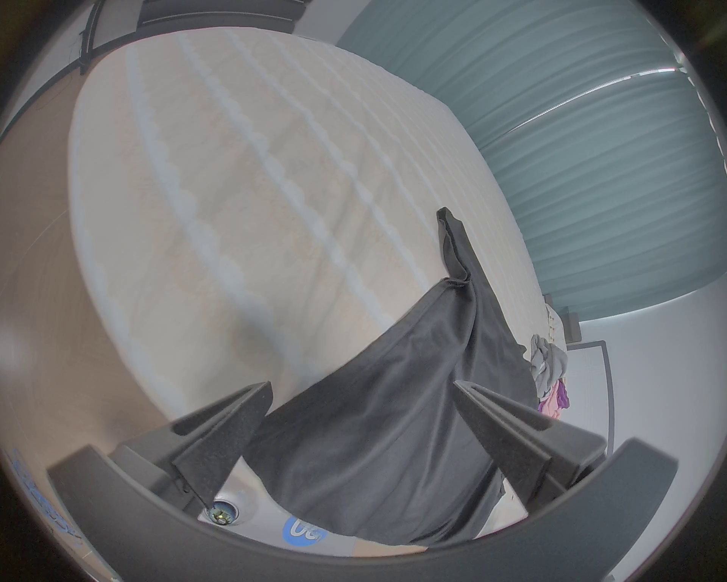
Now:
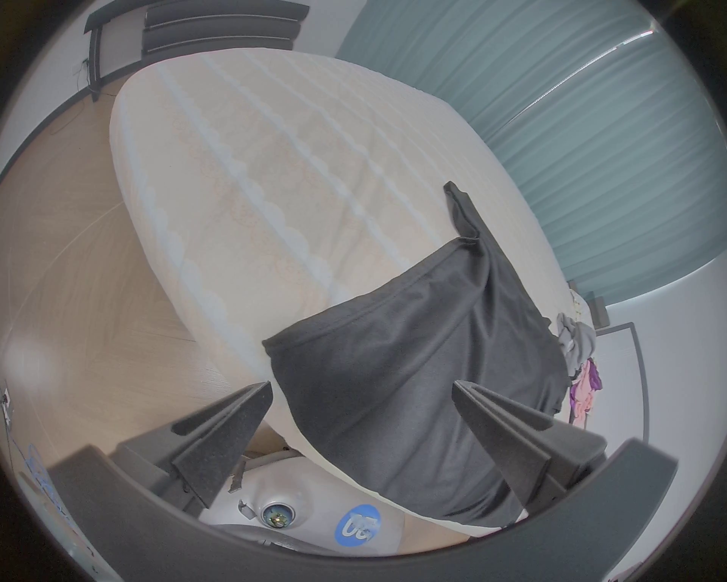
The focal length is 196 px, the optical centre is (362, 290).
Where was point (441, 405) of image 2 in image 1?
[410, 462]
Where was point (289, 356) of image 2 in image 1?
[258, 447]
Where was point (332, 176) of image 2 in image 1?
[308, 210]
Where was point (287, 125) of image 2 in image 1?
[258, 133]
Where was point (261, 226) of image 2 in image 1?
[215, 293]
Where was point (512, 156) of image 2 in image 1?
[506, 166]
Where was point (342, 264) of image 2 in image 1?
[314, 335]
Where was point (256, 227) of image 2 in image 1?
[209, 295]
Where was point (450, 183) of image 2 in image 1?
[445, 210]
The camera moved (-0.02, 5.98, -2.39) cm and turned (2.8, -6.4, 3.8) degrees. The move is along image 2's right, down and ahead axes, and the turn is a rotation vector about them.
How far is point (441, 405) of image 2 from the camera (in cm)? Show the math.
In image 1: (410, 462)
Lens distortion: too large to triangulate
Estimated depth ≈ 15.4 cm
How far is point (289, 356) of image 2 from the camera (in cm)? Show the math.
In image 1: (258, 447)
Lens distortion: too large to triangulate
Estimated depth ≈ 11.3 cm
